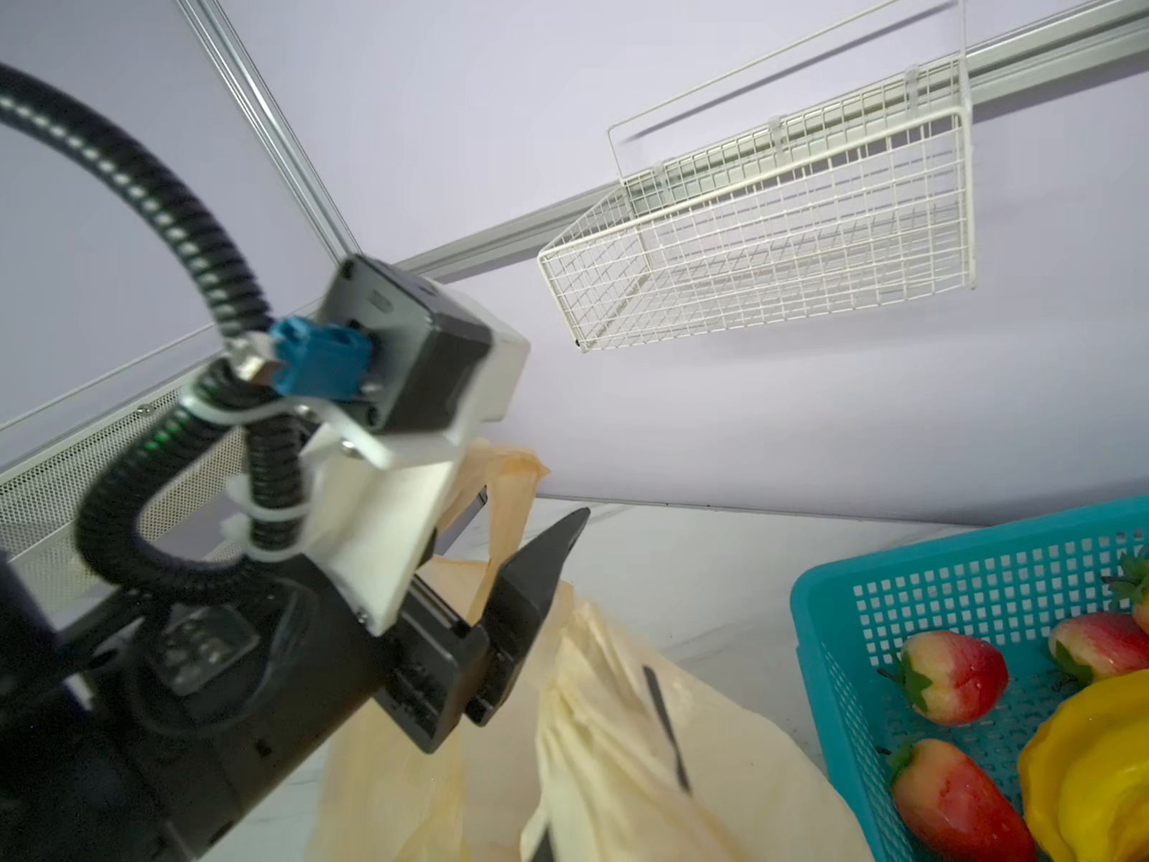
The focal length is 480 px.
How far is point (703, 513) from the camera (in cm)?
64.8
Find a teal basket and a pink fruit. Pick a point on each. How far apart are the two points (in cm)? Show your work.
Teal basket: at (992, 585), depth ≈ 36.9 cm
Pink fruit: at (954, 674), depth ≈ 34.5 cm
Difference across the image ≈ 7.0 cm
Depth difference = 36.9 − 34.5 = 2.4 cm
Total distance = √(difference across the image² + depth difference²) = √(7.0² + 2.4²) = 7.4 cm
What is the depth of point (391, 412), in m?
0.111
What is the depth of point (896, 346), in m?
0.448
